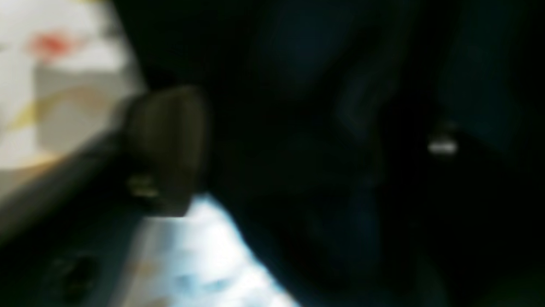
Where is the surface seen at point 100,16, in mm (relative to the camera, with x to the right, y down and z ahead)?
(-55, -44, 96)

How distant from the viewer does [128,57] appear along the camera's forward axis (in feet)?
0.31

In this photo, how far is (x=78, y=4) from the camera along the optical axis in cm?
9.6

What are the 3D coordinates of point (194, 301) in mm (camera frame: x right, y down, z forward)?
(-31, 59, 124)

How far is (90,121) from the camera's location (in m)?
0.10

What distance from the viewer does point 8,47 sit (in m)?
0.10

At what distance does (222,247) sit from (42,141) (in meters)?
0.07

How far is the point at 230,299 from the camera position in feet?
0.42

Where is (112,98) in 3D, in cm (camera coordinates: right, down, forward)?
(-5.2, -1.8, 10.0)

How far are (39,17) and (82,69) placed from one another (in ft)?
0.06

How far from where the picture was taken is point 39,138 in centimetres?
10.2

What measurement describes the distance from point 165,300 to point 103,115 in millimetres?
74

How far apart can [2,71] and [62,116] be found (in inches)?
0.84

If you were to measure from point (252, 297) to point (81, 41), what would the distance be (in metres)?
0.11

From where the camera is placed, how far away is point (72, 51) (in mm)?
99

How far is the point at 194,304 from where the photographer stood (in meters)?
0.12

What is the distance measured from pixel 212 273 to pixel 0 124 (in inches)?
3.47

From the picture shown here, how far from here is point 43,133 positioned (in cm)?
10.2
